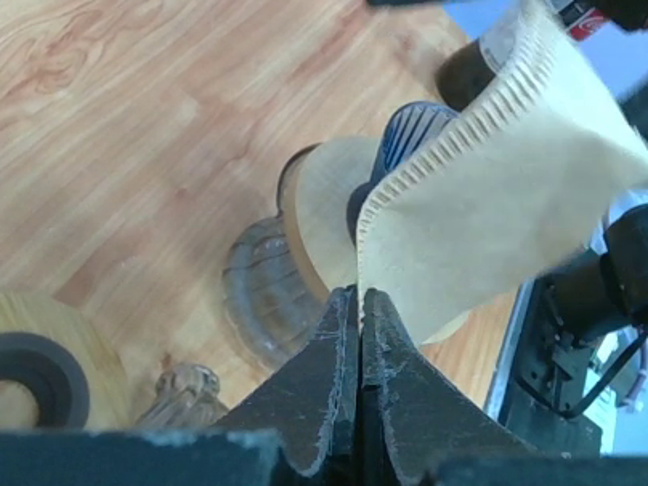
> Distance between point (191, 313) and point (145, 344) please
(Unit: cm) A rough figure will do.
Estimated: 3cm.
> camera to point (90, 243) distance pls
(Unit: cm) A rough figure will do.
I'd say 38cm.
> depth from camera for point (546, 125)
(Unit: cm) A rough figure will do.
It's roughly 13cm from the lens.
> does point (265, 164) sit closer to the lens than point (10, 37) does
Nope.
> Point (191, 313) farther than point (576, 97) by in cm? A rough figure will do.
About 27cm further away.
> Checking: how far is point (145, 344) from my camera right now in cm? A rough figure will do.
Somewhere near 38cm.
